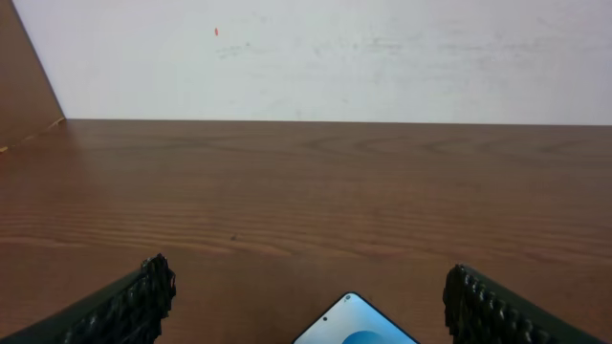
1. Estimate the camera's range to the spot at 38,259. Roughly is fine.
roughly 12 inches
2. Estimate the camera's range to the spot at 206,223. Roughly is fine.
roughly 14 inches
3. Estimate the camera's range to the spot at 200,132. Roughly is fine.
roughly 23 inches
4. Estimate the camera's range to the spot at 42,270. Roughly is fine.
roughly 12 inches
5. Estimate the camera's range to the spot at 521,244. Roughly is fine.
roughly 13 inches
6. Estimate the camera's range to the spot at 554,131. Roughly is fine.
roughly 22 inches
7. How much distance separates the camera from the spot at 153,90? Roughly is fine.
roughly 24 inches
8. how far apart the spot at 42,270 and the spot at 554,131
Roughly is fine.
roughly 31 inches
